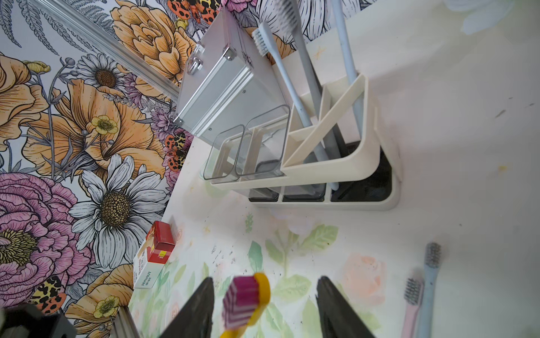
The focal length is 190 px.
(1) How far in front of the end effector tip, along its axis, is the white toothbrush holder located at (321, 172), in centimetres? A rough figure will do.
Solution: 8 centimetres from the fingertips.
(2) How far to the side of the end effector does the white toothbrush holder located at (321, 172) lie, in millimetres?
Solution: Maybe 47 millimetres right.
